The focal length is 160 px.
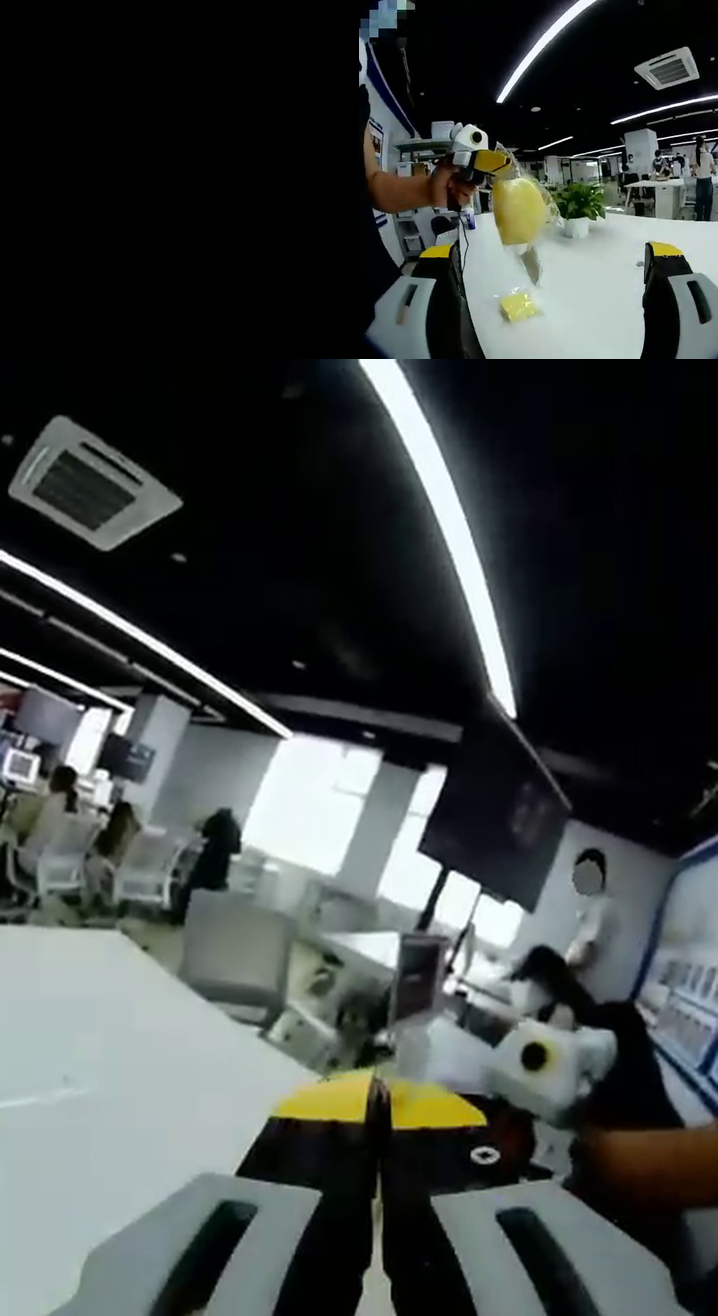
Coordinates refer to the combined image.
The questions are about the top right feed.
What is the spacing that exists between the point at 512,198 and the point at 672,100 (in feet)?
13.29

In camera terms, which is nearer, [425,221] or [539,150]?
[425,221]

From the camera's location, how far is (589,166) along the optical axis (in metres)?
5.37

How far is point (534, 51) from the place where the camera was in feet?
4.92

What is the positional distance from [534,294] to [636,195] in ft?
13.52

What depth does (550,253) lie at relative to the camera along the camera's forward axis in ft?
2.31

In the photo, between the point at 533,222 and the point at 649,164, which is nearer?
the point at 533,222

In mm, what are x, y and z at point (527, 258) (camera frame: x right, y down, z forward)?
(-12, 82, 149)

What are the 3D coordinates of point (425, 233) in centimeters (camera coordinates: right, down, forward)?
(-107.0, 50.1, 114.5)

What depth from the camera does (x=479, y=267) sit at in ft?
1.97

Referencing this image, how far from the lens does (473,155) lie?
20.9 cm

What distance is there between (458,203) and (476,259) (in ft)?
1.87

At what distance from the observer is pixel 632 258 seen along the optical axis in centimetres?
50.9

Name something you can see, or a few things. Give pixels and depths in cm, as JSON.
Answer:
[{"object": "white table", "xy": [610, 284], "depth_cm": 39.4}]

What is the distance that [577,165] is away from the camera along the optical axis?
547.9cm

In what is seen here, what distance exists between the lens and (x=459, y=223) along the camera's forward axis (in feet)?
4.69

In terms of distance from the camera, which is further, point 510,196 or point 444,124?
point 444,124

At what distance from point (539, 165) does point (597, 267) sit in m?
5.06
